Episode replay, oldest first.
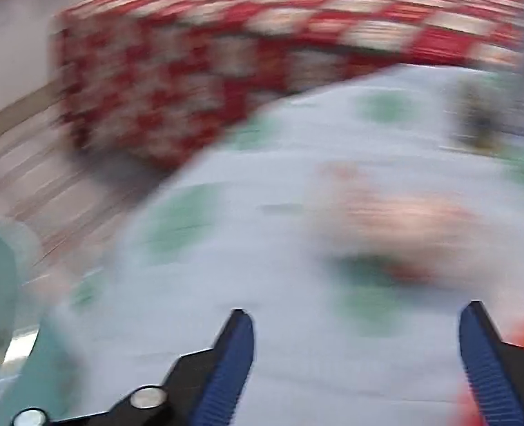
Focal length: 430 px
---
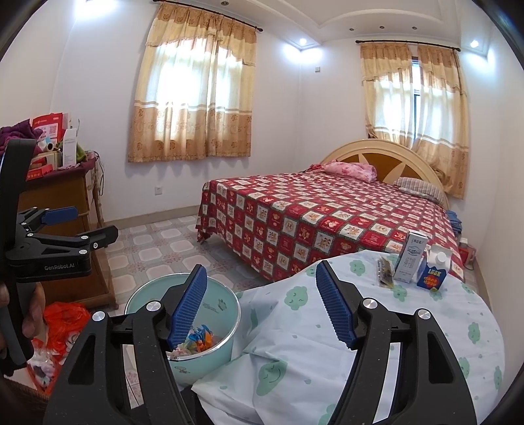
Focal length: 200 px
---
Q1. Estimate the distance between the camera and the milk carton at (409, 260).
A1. 39.2 cm

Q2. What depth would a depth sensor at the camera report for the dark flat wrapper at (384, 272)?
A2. 41.6 cm

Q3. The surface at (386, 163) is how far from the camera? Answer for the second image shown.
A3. 219.9 cm

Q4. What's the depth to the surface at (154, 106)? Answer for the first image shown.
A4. 106.9 cm

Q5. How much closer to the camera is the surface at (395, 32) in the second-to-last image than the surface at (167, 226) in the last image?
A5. 146.5 cm

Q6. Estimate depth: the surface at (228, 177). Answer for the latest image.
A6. 262.2 cm

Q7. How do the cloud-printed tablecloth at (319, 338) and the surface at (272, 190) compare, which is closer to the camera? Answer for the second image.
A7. the cloud-printed tablecloth at (319, 338)

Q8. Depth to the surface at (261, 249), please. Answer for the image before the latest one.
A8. 24.4 cm

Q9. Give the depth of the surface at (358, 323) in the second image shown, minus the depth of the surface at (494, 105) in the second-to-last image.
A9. -27.1 cm

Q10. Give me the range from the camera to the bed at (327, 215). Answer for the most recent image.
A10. 85.4 cm

